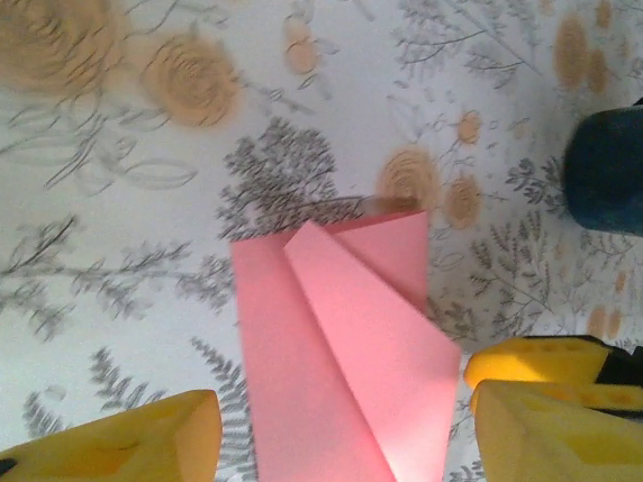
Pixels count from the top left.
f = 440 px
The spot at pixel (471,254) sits 238 millimetres from the camera.
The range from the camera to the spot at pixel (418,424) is 202 millimetres.
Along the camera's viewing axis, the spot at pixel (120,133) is 129 millimetres out.
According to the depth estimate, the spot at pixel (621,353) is 197 millimetres from the camera.
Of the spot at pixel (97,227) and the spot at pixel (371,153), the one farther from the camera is the spot at pixel (371,153).
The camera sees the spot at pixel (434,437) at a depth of 208 millimetres.
